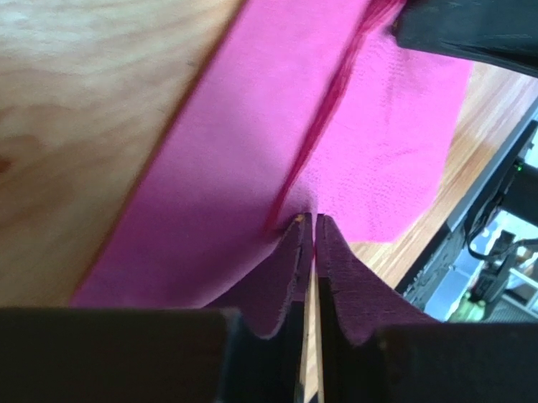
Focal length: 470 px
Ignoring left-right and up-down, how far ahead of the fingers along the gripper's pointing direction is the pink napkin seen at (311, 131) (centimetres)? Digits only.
0.9
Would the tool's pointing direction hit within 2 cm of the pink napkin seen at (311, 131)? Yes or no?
no
